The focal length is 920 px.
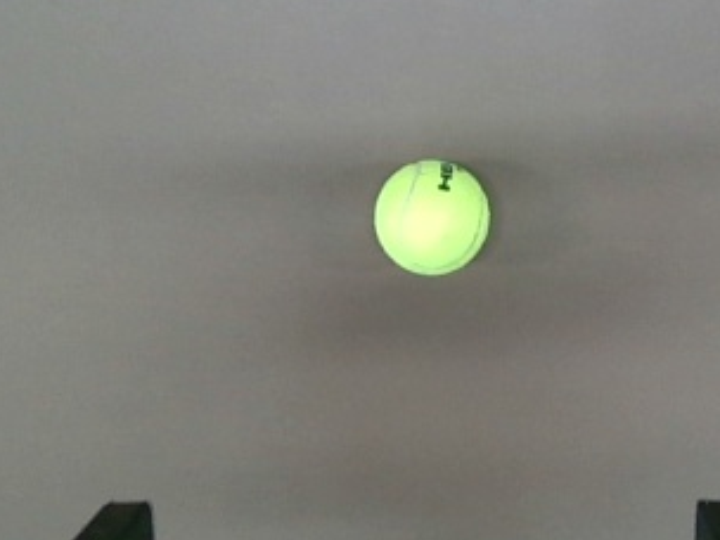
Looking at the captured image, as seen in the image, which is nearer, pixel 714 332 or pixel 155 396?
pixel 714 332

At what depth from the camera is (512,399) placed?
59.6cm

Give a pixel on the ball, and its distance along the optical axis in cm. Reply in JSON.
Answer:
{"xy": [432, 219], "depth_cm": 49.2}

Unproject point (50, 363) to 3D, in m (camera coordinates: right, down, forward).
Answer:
(-0.195, 0.058, 0.627)

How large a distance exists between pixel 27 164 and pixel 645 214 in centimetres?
38.0

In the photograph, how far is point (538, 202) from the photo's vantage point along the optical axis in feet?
1.819

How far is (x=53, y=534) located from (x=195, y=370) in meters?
0.155

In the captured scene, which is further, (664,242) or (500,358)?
(500,358)

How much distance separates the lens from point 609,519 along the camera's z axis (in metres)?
0.613

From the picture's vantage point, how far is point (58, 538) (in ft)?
2.179

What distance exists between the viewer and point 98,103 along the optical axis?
0.570 m

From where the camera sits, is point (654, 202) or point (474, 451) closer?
point (654, 202)

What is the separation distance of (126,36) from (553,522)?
1.348ft

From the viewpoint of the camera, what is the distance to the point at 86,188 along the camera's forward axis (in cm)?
58.8

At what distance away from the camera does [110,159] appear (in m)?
0.580

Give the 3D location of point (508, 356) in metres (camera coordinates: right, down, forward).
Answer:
(0.095, 0.055, 0.588)

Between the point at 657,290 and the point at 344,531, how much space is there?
0.263 m

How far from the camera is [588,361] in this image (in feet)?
1.908
